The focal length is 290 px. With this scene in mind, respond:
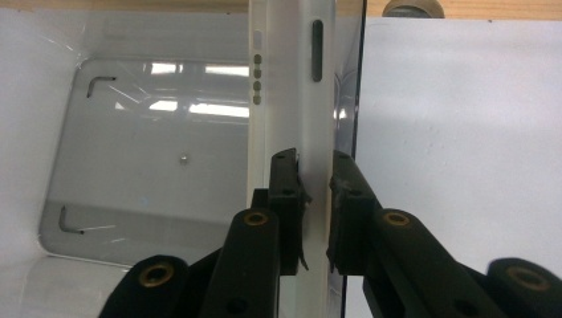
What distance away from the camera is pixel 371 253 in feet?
0.240

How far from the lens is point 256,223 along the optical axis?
7.1cm

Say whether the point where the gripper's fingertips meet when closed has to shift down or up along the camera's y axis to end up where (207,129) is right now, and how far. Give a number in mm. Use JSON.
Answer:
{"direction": "up", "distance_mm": 29}

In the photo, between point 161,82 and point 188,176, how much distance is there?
8.1cm

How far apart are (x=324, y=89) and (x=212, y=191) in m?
0.152

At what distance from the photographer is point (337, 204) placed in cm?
7.8

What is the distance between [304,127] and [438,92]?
6.55 inches

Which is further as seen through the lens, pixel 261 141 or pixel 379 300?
pixel 261 141

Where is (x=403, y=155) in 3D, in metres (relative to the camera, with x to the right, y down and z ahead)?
(0.087, -0.002, 0.203)

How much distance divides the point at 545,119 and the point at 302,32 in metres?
0.210

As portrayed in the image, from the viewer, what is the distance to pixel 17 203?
0.232m

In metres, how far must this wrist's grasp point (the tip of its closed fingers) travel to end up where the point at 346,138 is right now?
0.104

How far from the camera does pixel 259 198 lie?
87 mm

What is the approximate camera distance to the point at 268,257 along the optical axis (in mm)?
59

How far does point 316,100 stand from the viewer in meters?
0.084

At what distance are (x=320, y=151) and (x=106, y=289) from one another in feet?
0.700

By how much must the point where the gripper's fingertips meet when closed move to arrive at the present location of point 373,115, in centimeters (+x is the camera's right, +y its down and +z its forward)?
(5.9, -3.8, 9.8)

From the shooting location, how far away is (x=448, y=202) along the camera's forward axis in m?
0.196

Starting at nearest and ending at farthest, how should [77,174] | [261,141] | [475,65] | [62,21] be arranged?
[261,141] → [475,65] → [77,174] → [62,21]

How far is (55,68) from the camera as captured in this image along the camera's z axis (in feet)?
0.811

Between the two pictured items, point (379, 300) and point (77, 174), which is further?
point (77, 174)

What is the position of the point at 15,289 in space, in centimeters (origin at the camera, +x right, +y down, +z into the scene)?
(-20.4, 10.1, 22.1)

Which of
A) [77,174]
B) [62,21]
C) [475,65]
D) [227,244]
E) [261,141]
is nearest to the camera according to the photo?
[227,244]

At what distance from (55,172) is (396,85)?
0.277 m

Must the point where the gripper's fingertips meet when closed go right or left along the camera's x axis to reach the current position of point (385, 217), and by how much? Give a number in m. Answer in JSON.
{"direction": "right", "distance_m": 0.017}

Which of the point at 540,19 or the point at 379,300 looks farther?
the point at 540,19

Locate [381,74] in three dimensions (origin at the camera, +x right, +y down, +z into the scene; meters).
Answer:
(0.075, -0.062, 0.214)
